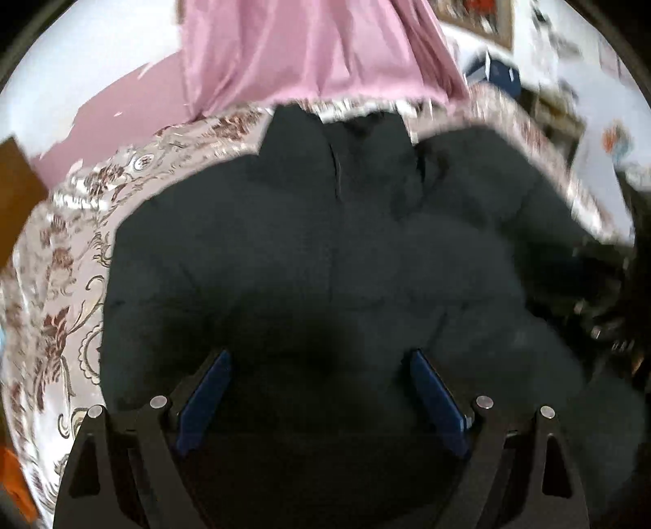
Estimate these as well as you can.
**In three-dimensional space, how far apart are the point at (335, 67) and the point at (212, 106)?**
48.1 centimetres

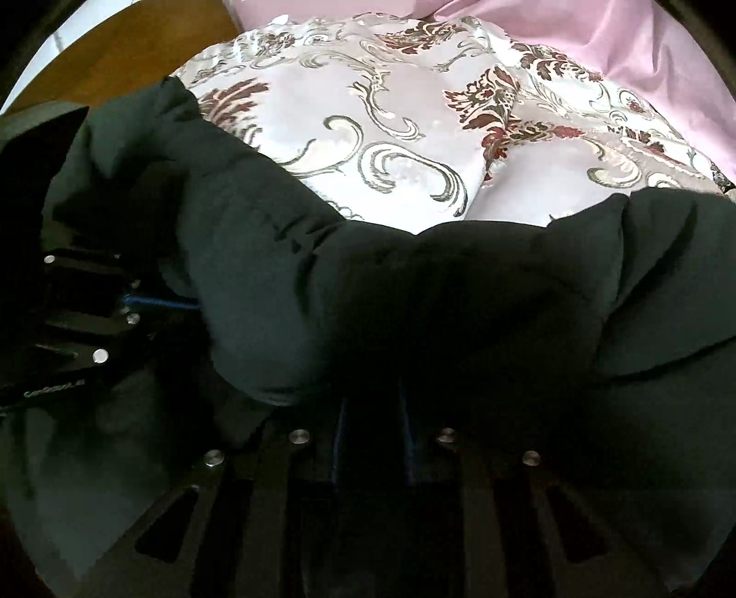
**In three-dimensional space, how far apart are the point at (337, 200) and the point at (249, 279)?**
9.2 centimetres

